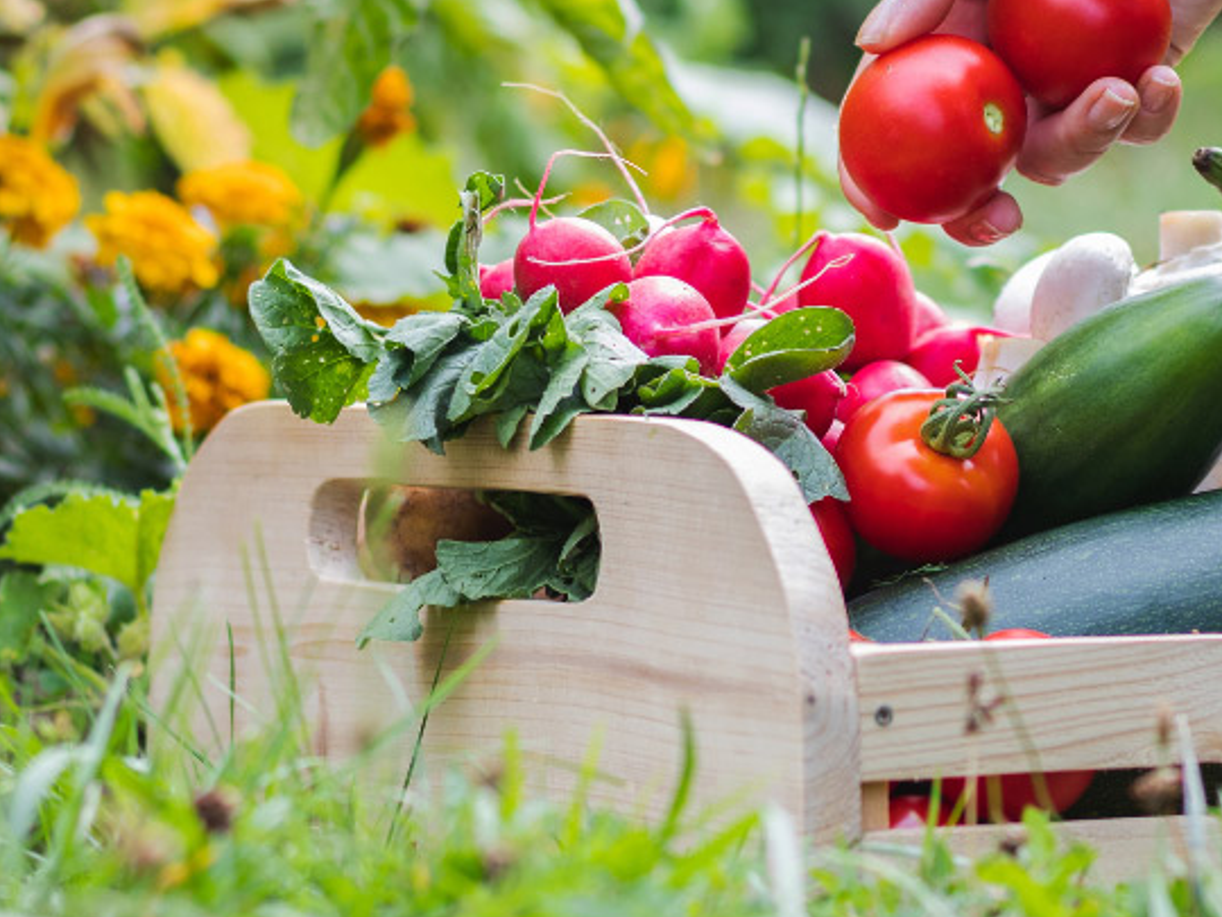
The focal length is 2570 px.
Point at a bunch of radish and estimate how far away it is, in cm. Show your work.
Pixel: (727, 309)
Edge pixels: (523, 238), (965, 376)
Apparent span = √((965 − 523)² + (376 − 238)²) = 463 px
Real span ≈ 13.6 cm
Depth = focal length × real span / apparent span = 2570 × 13.6 / 463 = 75.5 cm
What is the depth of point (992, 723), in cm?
63.0
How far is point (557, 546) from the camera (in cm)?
70.3
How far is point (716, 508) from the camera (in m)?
0.634
